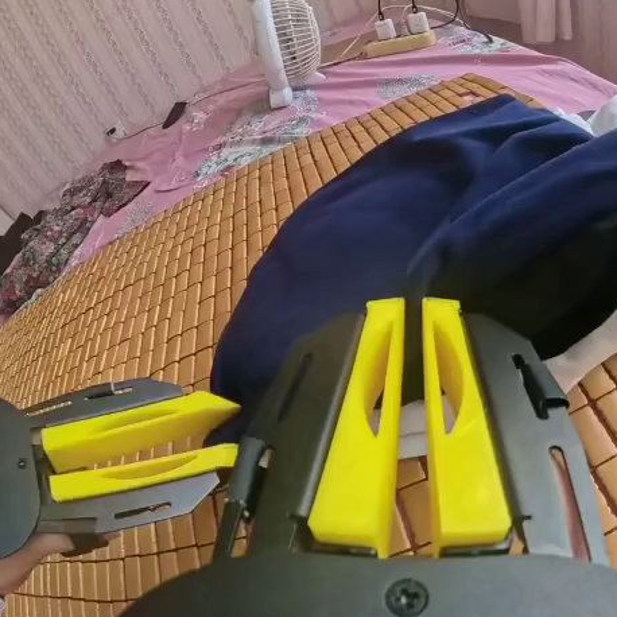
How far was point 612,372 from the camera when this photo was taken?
0.212 metres

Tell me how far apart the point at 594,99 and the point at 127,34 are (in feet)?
5.722

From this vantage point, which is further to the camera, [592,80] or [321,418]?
[592,80]

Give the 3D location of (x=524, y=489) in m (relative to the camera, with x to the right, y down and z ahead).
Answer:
(0.037, 0.033, 0.055)

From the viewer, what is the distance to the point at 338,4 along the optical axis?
4.490 feet

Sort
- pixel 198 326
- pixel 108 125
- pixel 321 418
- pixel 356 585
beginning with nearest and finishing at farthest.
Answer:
1. pixel 356 585
2. pixel 321 418
3. pixel 198 326
4. pixel 108 125

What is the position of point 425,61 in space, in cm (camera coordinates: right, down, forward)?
(23.7, -57.6, 73.6)

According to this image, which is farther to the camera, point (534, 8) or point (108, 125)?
point (108, 125)

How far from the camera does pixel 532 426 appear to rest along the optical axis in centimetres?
6.5

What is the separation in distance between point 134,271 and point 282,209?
295 millimetres

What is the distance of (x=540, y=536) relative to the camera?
4.8 cm

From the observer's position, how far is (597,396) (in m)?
0.210

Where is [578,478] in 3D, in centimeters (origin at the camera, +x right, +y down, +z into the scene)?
(4.8, 3.3, 5.4)

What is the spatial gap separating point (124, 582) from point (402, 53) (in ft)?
3.646

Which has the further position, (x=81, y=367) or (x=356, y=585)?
(x=81, y=367)

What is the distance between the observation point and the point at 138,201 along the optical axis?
86.3 cm

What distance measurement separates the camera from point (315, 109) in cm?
75.7

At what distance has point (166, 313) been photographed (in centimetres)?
50.9

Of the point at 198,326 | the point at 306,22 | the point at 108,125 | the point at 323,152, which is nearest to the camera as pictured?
the point at 198,326

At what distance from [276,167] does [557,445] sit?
25.19 inches

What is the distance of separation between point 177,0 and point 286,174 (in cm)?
135.7

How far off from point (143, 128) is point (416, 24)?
3.819 ft

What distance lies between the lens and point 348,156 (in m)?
0.556
